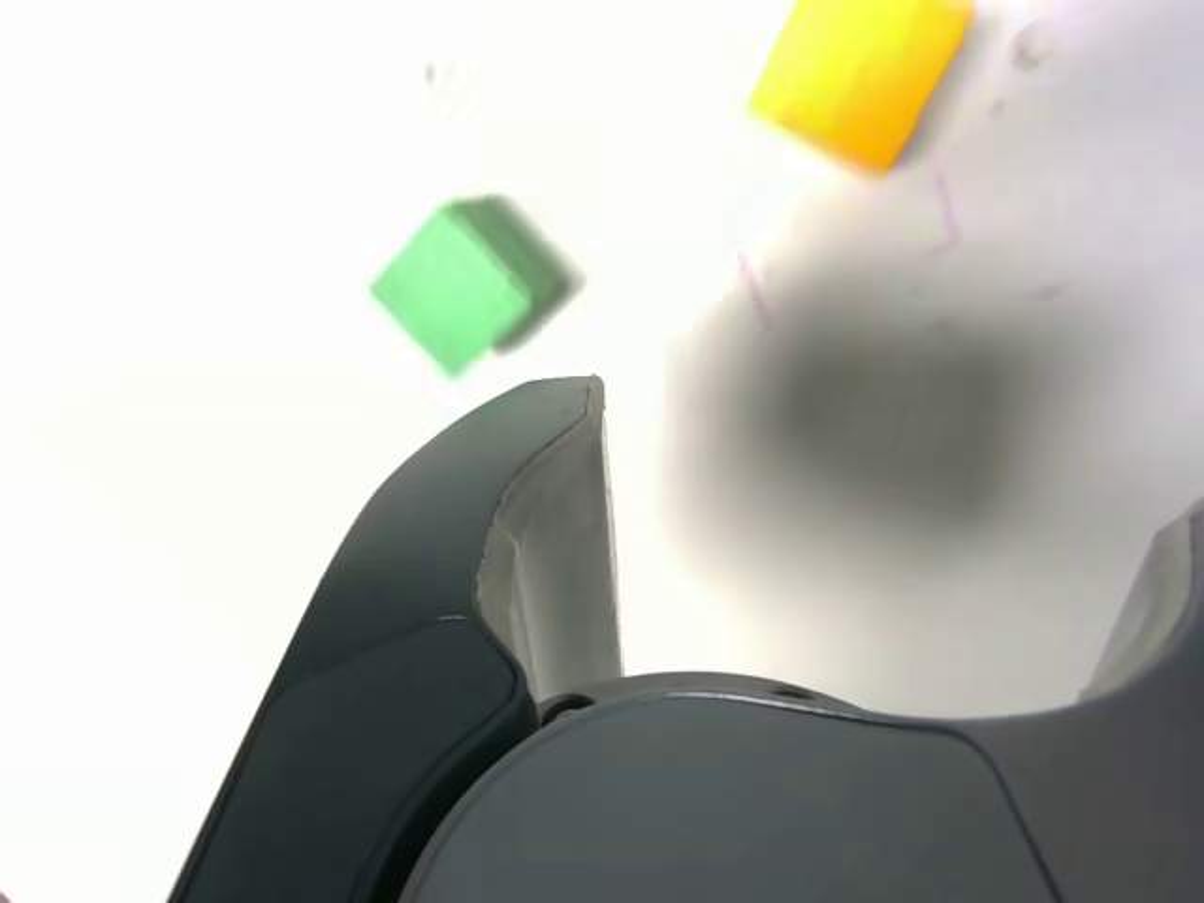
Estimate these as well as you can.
Which would a vertical shutter slit moving right-to-left across the frame expose first, the green cube near [475, 277] or the yellow cube near [851, 76]? the yellow cube
If this photo were flipped top to bottom, would the green cube near [475, 277] appear to the right or left of the yellow cube near [851, 76]? left
